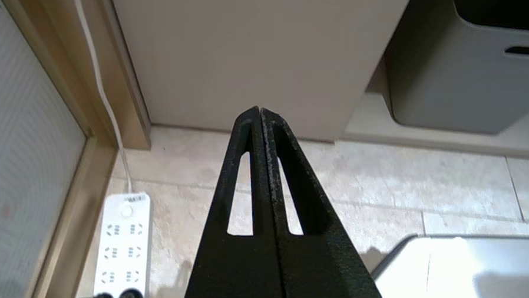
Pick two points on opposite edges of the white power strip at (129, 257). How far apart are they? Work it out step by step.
Real size ≈ 8.9 cm
Edge pixels: (98, 256), (149, 259)
Size in the image = sqrt((149 - 98)^2 + (259 - 256)^2) = 51 px
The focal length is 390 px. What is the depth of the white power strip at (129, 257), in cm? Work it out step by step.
Depth = focal length * real size / size in the image = 390 * 8.9 / 51 = 68.1 cm
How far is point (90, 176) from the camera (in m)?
0.69
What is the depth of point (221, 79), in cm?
66.7
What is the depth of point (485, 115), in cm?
72.1
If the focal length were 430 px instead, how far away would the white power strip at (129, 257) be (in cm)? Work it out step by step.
Depth = focal length * real size / size in the image = 430 * 8.9 / 51 = 75.0 cm
